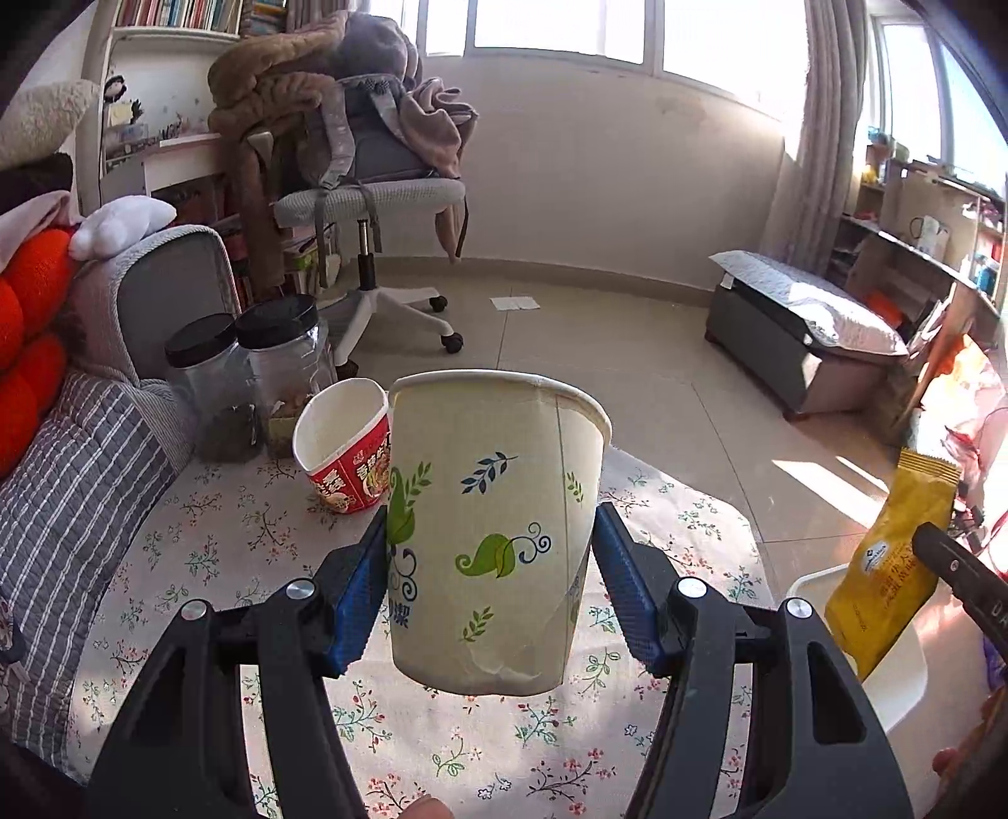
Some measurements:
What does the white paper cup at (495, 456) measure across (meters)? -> About 0.053 m, judging by the image.
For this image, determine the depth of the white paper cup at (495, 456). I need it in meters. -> The white paper cup at (495, 456) sits about 0.091 m away.
